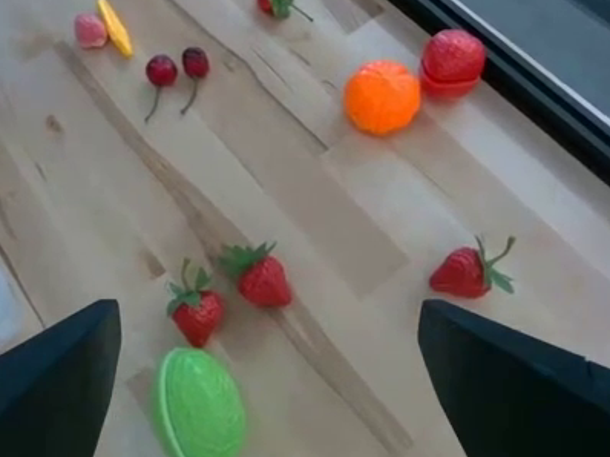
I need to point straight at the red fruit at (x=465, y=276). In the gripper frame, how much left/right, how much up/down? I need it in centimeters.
The sideways and vertical offset from the gripper's axis to the red fruit at (x=465, y=276) is 12.6 centimeters to the right and 7.3 centimeters down.
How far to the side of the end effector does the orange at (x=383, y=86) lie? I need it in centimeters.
From here, 8.8 centimeters to the right.
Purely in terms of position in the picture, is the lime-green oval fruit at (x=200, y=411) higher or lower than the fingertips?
In the picture, the lime-green oval fruit at (x=200, y=411) appears lower than the fingertips.
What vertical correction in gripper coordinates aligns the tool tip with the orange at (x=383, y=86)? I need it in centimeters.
The gripper's vertical error to the orange at (x=383, y=86), expressed in its own frame, is 3.1 centimeters up.
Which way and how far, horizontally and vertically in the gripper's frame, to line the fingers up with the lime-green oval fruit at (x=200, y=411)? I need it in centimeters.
You'd move 3.1 centimeters to the left and 12.6 centimeters down.
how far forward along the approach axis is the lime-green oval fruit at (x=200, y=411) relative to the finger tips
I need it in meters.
Estimated 0.120 meters.
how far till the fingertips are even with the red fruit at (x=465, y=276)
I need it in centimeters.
Looks like 17.5 centimeters.
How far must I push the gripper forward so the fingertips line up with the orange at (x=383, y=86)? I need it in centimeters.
Around 25.4 centimeters forward.
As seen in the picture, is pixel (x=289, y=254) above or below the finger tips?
Pixel (x=289, y=254) appears above the finger tips in the picture.
